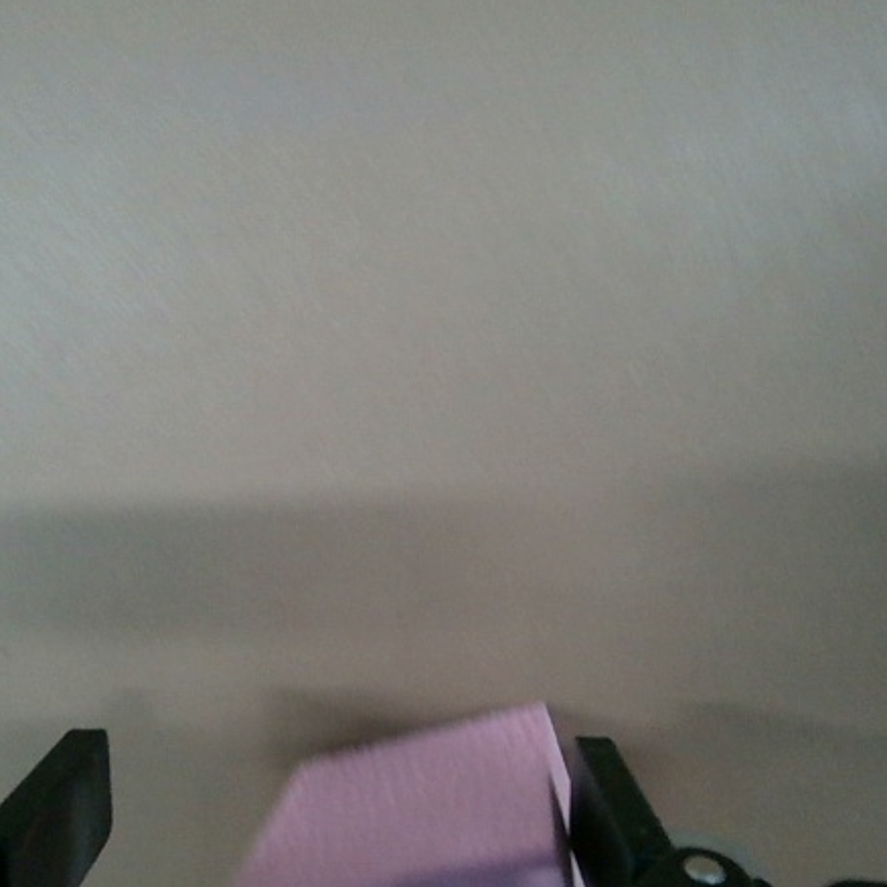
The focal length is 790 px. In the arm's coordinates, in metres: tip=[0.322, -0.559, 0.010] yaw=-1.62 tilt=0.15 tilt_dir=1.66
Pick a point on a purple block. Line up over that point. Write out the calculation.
Purple block: at (414, 845)
Going straight down, the gripper lands at: (341, 775)
Error right in the picture ≈ 0.018 m
Error up in the picture ≈ -0.001 m
Picture right, in the arm's axes = (cos(yaw), sin(yaw)) = (cos(-1.62), sin(-1.62)) = (-0.049, -0.999)
Picture up, in the arm's axes = (-sin(yaw), cos(yaw)) = (0.999, -0.049)
Move = error right · picture right + error up · picture up = 0.018 · (-0.049, -0.999) + (-0.001) · (0.999, -0.049) = (-0.002, -0.018) m
New position = tip + move = (0.322, -0.559) + (-0.002, -0.018) = (0.320, -0.577) m
Distance to move = √((-0.002)² + (-0.018)²) = 0.018 m
Lined up already (within 0.02 m)? 0.018 < 0.02, so yes
